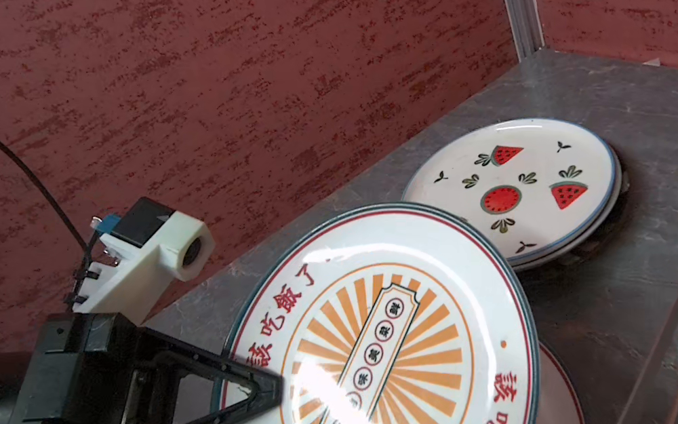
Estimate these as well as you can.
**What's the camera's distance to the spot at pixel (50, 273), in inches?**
Close to 24.5 in.

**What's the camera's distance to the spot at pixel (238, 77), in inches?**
Close to 24.2 in.

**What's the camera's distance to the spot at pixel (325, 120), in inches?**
Close to 26.4 in.

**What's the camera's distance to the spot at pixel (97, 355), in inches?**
Close to 9.8 in.

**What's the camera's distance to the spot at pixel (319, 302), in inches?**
Close to 11.1 in.

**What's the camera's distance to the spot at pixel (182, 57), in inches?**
Close to 23.1 in.

